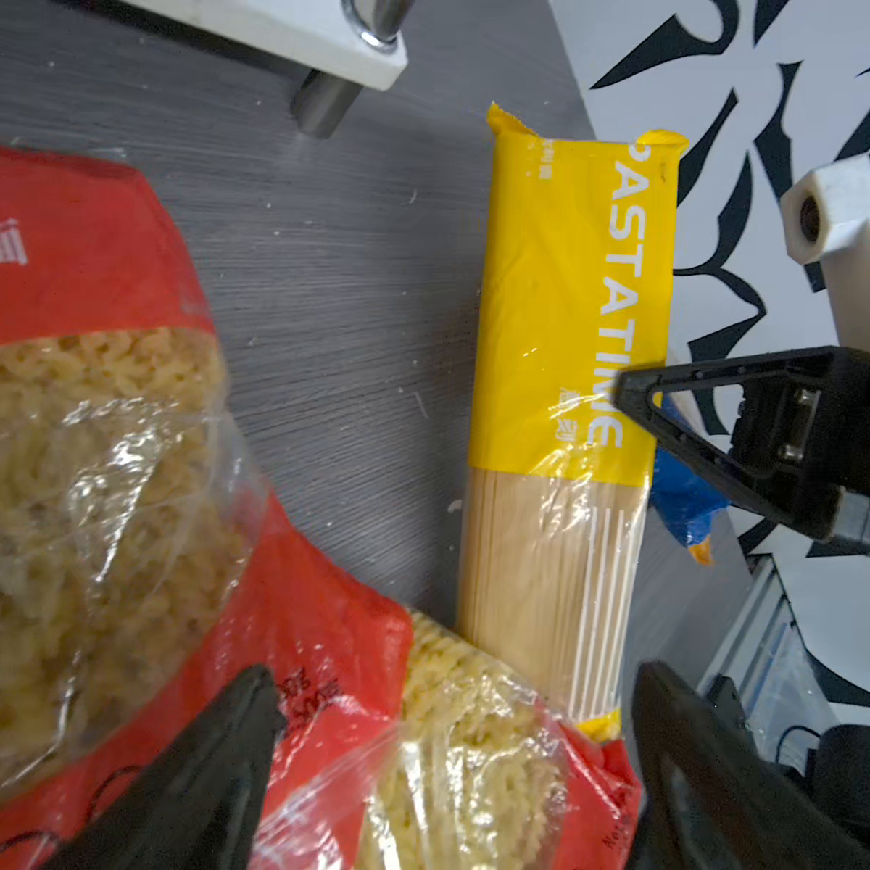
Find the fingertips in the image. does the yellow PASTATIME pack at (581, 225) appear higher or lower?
In the image, the yellow PASTATIME pack at (581, 225) appears higher than the fingertips.
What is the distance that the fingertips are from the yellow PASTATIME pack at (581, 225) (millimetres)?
That's about 181 mm.
